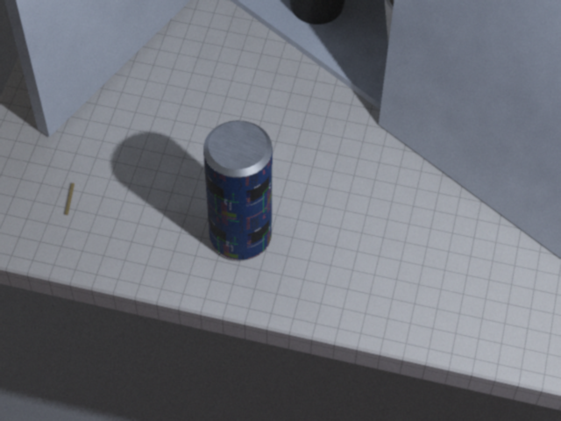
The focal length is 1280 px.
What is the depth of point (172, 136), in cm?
114.4
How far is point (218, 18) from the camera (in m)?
1.218
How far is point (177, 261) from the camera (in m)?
1.075
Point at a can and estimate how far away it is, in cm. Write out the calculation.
Position in the image: (238, 189)
Edges: (206, 190), (272, 190)
Apparent size = 272 − 206 = 66 px
Actual size ≈ 5.2 cm
Distance = focal length × actual size / apparent size = 1280 × 5.2 / 66 = 100.8 cm
